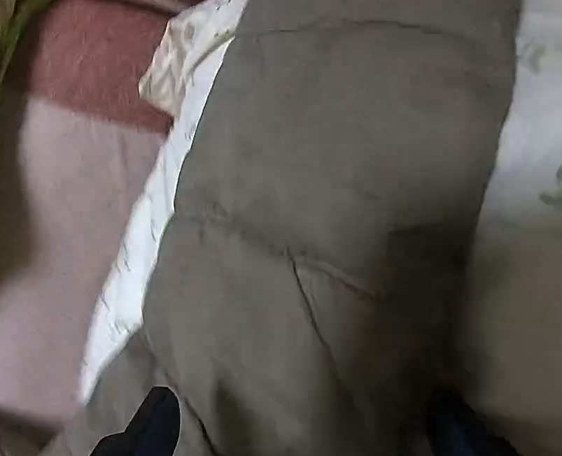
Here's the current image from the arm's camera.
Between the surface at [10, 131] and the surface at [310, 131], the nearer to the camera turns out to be the surface at [310, 131].
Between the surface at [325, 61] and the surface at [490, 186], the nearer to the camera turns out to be the surface at [490, 186].
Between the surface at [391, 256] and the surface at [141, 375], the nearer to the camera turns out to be the surface at [391, 256].
